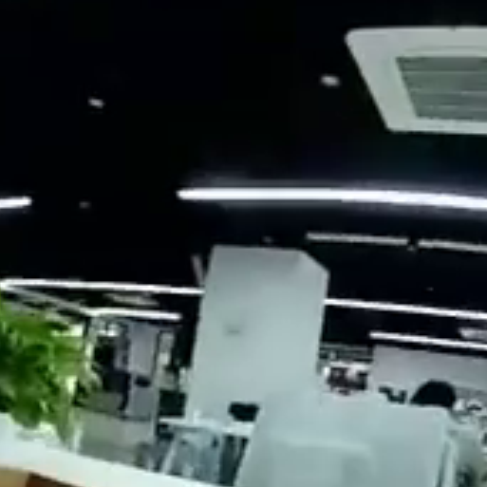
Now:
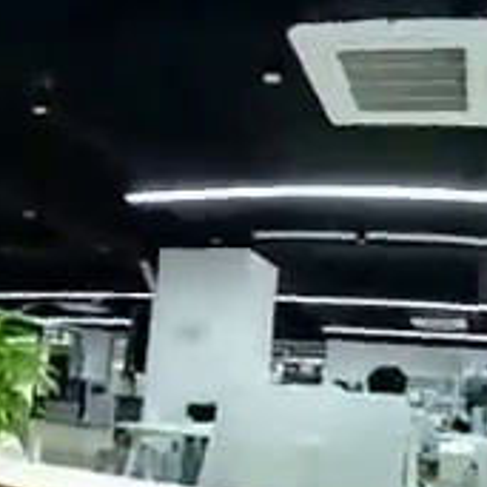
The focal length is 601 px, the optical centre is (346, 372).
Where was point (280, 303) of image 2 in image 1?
[329, 306]
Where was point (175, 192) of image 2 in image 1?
[228, 190]
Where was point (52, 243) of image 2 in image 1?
[104, 234]
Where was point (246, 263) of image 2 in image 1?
[297, 264]
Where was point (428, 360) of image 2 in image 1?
[474, 371]
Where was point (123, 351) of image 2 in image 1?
[170, 346]
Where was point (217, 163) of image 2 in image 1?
[272, 164]
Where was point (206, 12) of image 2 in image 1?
[264, 14]
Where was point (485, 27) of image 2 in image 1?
out of view
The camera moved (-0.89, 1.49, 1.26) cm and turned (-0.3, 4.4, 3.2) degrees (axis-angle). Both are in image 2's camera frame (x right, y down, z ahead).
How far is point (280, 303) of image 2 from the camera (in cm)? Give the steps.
Match in image 1: (329, 306)
Lens distortion: small
With the camera's turn undone = (329, 306) rotated by (0.3, -4.4, -3.2) degrees = (279, 305)
Disparity in y = 305 - 303 = 2 px, too small to triangulate
Depth by eye ≈ 504.2 cm
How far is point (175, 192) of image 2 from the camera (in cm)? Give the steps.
Match in image 1: (228, 190)
Lens distortion: too large to triangulate
Depth by eye ≈ 427.5 cm
